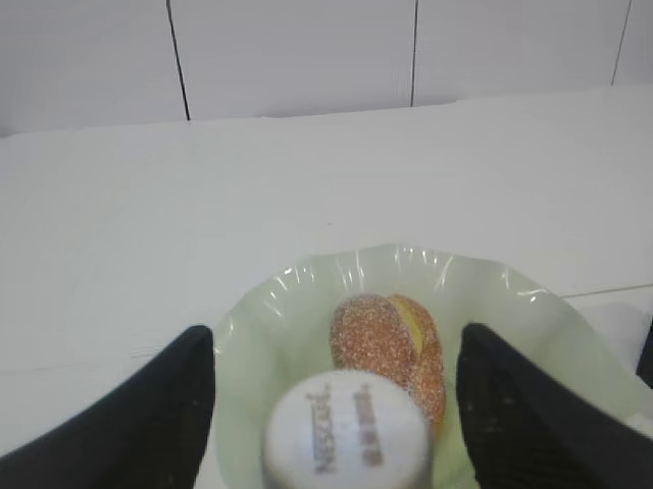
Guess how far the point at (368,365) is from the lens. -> 25 cm
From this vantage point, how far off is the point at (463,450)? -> 27 cm
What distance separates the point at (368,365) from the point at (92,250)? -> 35 cm
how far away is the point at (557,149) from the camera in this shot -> 68 cm
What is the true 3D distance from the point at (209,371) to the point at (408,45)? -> 84 cm
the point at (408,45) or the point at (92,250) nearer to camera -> the point at (92,250)
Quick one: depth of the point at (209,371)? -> 11 cm
